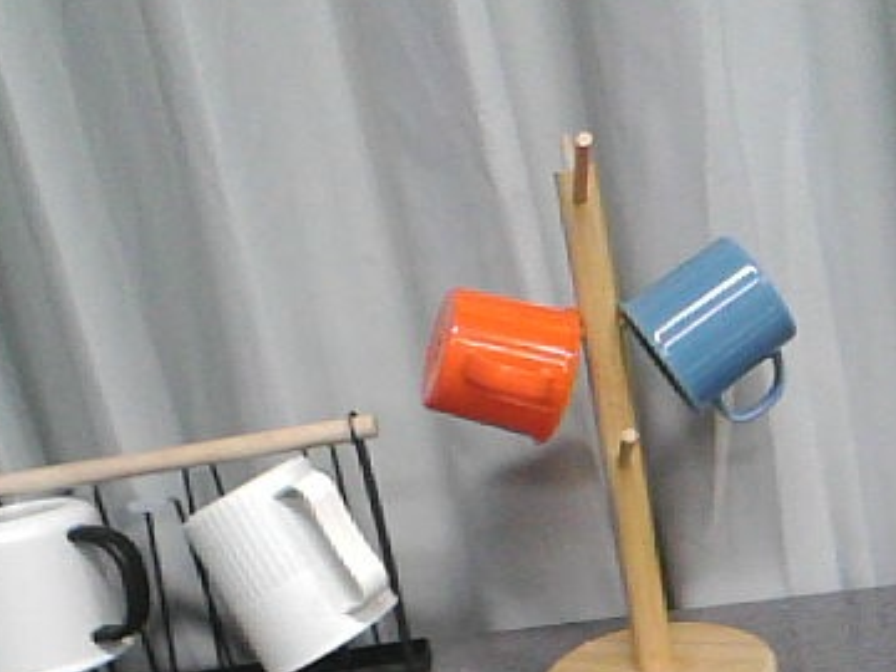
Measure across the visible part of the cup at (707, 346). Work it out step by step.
True span ≈ 7.1 cm
Edge pixels: (667, 377), (778, 293)
Span in pixels = sqrt((778 - 667)^2 + (377 - 293)^2) = 139 px
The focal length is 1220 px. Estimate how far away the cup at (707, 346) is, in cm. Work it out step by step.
Distance = focal length * true span / span in pixels = 1220 * 7.1 / 139 = 62.3 cm
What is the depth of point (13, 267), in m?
0.837
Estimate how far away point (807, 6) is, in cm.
69.5
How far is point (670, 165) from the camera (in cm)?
71.8
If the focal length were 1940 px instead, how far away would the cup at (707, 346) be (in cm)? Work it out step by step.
Distance = focal length * true span / span in pixels = 1940 * 7.1 / 139 = 99.1 cm
